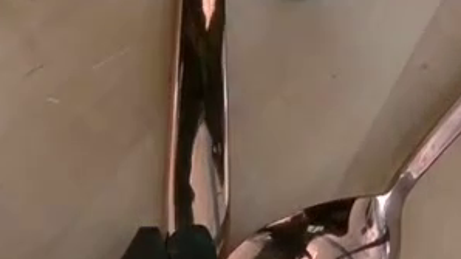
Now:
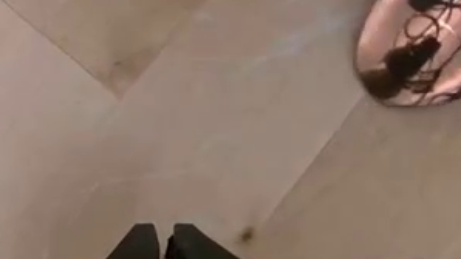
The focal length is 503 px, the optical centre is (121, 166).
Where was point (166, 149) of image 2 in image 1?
out of view
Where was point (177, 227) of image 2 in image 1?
on the gripper
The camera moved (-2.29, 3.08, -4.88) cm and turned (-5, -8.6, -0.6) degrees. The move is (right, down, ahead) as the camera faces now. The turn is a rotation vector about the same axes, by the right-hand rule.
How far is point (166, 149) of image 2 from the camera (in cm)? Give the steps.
In image 1: out of view, so can't triangulate
Estimated depth ≈ 12.0 cm
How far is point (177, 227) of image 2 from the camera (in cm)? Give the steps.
In image 1: it moves with the camera, so can't triangulate
Estimated depth ≈ 10.7 cm
